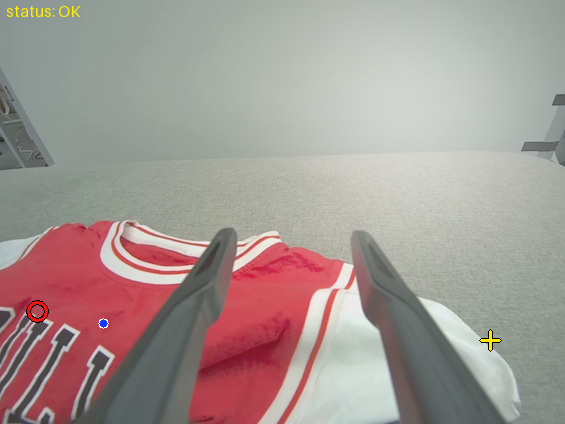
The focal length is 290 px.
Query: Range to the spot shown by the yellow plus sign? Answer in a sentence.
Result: The camera is 179 millimetres from the spot shown by the yellow plus sign.
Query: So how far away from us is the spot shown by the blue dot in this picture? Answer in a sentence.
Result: It's 173 millimetres away.
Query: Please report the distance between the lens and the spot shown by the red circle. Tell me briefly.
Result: 179 millimetres.
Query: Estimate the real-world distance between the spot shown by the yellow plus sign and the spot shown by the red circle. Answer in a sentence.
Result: It comes to 290 millimetres.
